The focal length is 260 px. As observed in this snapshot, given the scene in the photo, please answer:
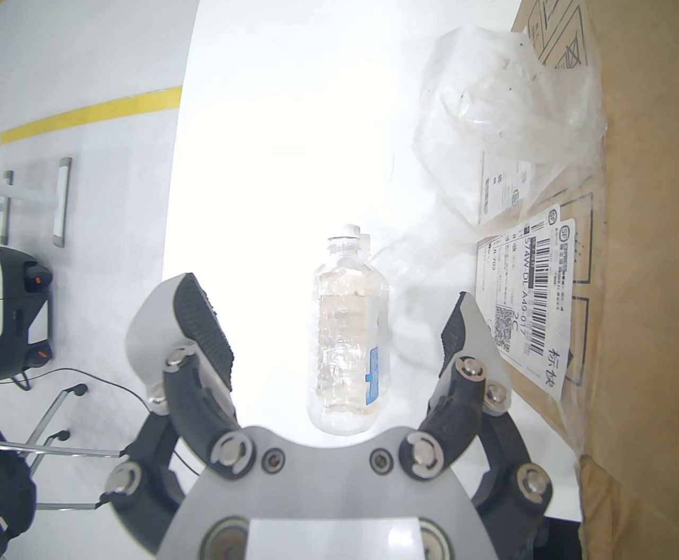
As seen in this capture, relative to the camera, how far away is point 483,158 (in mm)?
226

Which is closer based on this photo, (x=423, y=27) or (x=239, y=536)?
(x=239, y=536)

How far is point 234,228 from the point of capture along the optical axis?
11.73 inches

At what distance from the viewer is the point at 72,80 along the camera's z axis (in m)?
1.21

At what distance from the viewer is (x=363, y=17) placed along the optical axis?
0.25 metres

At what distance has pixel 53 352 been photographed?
124.3 centimetres

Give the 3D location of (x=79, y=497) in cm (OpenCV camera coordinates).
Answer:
(-142.8, 121.8, 125.7)

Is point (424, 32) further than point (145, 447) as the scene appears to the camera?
Yes

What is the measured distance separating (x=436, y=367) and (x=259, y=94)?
1.160 ft

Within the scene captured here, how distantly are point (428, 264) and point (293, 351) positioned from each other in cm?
16.9

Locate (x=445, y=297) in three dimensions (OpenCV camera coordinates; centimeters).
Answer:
(10.9, 1.4, 23.7)

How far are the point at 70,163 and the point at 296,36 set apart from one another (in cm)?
160.4

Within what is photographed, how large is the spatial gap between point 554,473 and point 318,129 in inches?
16.33

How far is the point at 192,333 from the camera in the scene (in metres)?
0.09

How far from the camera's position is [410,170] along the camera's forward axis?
9.59 inches

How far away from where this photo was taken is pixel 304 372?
0.914 feet

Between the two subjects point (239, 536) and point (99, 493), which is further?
point (99, 493)

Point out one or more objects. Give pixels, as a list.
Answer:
- barcoded shipping label [537, 306]
- cardboard box [635, 158]
- clear bottle [343, 340]
